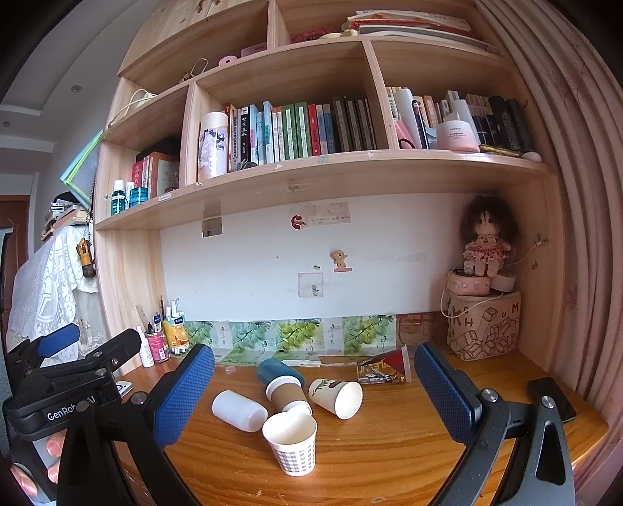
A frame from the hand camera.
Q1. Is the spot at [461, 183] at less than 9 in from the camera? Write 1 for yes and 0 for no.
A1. 0

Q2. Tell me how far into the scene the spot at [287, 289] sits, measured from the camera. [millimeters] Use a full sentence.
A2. Looking through the camera, the spot at [287, 289] is about 692 mm away.

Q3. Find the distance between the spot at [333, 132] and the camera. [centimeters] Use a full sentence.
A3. From the lens, the spot at [333, 132] is about 48 cm away.

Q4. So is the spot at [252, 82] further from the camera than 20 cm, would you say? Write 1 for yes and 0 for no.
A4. 1

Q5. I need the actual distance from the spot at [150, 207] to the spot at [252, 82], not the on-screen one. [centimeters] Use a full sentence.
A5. The spot at [150, 207] and the spot at [252, 82] are 37 cm apart.

